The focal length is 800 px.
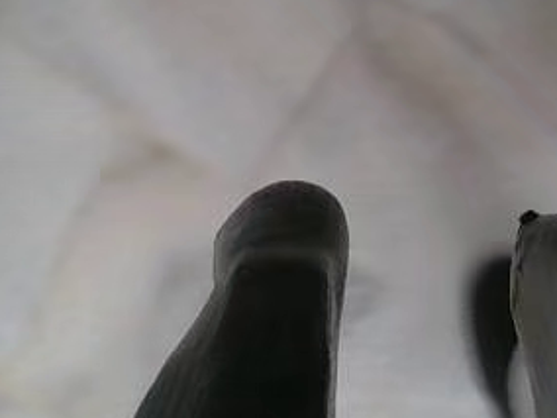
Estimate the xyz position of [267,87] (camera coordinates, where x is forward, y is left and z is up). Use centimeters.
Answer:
(67.0, 0.8, 10.3)

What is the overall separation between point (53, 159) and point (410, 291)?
32.6cm

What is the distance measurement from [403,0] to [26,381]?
0.46 meters

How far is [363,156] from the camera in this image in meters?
0.66

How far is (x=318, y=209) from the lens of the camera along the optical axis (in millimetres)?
95

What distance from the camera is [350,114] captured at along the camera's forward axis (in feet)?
2.16

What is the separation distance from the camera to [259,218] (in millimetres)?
91

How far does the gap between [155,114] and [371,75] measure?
187mm

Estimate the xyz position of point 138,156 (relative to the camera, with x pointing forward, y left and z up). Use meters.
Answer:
(0.695, 0.118, 0.046)

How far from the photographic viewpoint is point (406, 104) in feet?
2.13

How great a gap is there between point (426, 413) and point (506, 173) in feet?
0.68

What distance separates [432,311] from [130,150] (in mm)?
288

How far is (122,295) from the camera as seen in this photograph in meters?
0.71

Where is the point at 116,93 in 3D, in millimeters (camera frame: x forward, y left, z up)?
(697, 137, 100)

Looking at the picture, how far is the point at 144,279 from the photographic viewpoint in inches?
27.76

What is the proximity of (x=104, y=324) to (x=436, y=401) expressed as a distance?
28.8 cm

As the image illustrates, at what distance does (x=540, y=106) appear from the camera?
0.63m

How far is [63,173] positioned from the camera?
710 mm
